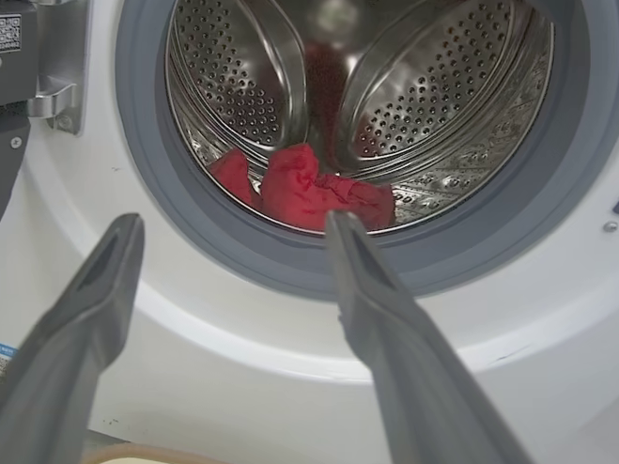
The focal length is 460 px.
**Is point (464, 263) nearer to the camera than point (481, 45), or the other way round?**
Point (464, 263)

**Is point (533, 240) nearer to the camera than point (317, 146), or the other way round?**
Point (533, 240)

**Is point (589, 68) nearer to the camera than point (452, 3), or the other way round?**
Point (589, 68)

**Distance of point (545, 224) from the lens?**
About 0.366 metres

**Find the real distance, not the image one, between point (452, 3) and point (545, 224).**
About 0.417 metres

**What's the spatial distance between point (317, 146) and point (533, 240)?**
About 0.428 metres

**Could you tell me how far apart point (464, 263) and point (589, 68) really are?**
About 0.161 metres

